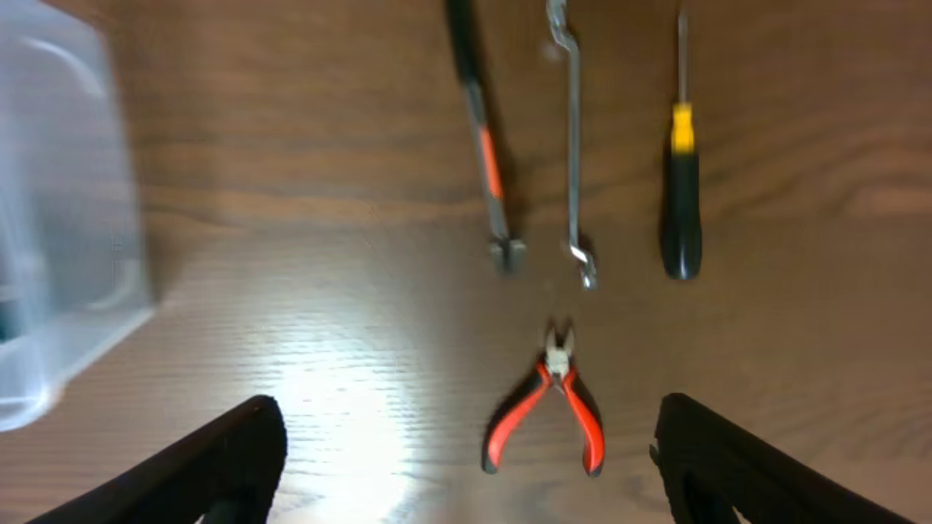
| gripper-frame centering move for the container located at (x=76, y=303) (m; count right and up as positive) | (-0.228, -0.067) |
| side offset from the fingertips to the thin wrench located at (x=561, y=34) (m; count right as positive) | 0.053 |
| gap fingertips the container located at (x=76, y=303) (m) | 0.290 |
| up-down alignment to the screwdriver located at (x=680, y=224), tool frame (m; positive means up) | -0.022 |
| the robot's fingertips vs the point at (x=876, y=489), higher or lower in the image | higher |
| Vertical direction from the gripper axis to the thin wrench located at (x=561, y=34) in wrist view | up |
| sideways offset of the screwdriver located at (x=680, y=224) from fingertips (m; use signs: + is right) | 0.124 |
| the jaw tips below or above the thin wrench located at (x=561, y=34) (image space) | below |
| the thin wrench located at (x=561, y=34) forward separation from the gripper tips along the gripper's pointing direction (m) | 0.215 |
